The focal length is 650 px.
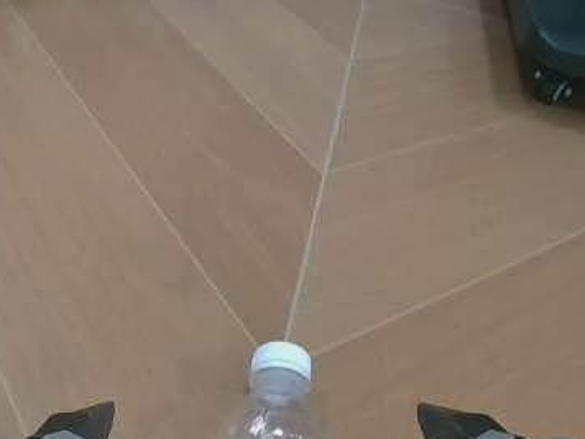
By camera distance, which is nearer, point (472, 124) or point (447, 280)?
point (447, 280)

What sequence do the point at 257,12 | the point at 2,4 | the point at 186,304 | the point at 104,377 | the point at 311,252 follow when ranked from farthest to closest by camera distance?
the point at 257,12, the point at 2,4, the point at 311,252, the point at 186,304, the point at 104,377

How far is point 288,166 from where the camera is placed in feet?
1.721

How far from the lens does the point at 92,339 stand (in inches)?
14.33

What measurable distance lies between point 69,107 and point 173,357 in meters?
0.259

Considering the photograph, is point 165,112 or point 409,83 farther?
point 409,83

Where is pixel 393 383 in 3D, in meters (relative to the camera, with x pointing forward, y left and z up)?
(0.388, -0.060, -0.099)

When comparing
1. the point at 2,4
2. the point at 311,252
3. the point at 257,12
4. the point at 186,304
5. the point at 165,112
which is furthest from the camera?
the point at 257,12

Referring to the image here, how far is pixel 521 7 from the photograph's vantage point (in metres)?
0.665

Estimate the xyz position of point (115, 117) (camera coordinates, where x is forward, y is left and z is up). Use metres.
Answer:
(0.527, 0.146, 0.084)

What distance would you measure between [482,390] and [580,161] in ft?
1.011

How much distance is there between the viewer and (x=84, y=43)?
1.972ft

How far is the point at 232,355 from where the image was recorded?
1.240ft

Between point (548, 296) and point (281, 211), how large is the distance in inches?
7.90

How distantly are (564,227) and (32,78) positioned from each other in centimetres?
46.0

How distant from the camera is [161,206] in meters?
0.459

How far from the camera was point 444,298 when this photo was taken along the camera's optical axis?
45.1cm

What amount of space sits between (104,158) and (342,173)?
190 millimetres

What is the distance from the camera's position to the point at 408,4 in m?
0.810

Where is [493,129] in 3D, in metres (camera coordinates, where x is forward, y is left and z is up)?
(0.632, -0.188, 0.084)

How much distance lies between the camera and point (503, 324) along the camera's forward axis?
44.4 cm

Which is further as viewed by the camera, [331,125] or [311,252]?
[331,125]

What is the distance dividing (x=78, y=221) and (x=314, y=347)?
0.597 ft
